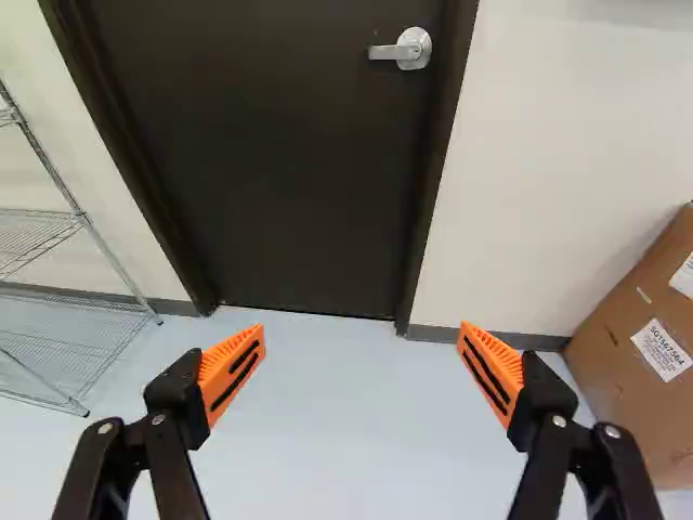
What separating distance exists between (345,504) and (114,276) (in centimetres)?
135.6

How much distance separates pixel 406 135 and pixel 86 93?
0.855 meters

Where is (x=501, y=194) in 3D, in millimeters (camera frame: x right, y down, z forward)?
(420, -219, 734)

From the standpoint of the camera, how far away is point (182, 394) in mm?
104

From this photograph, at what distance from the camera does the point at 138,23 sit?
622mm

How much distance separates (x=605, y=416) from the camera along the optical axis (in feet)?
2.676

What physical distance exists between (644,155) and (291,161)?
943mm

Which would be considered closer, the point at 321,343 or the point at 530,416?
the point at 530,416

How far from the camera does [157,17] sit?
605mm

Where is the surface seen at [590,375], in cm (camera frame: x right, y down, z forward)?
(83.3, 36.9, 89.1)

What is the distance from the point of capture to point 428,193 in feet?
2.425

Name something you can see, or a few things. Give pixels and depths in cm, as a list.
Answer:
- silver lever handle (404, 50): 54.8 cm
- door (260, 152): 80.0 cm

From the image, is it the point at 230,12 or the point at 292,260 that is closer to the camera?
the point at 230,12

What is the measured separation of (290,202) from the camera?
2.935 ft

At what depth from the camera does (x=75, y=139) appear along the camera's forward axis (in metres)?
0.782

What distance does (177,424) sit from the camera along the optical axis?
0.102 meters

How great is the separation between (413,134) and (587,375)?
102.7 centimetres

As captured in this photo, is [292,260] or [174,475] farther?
[292,260]
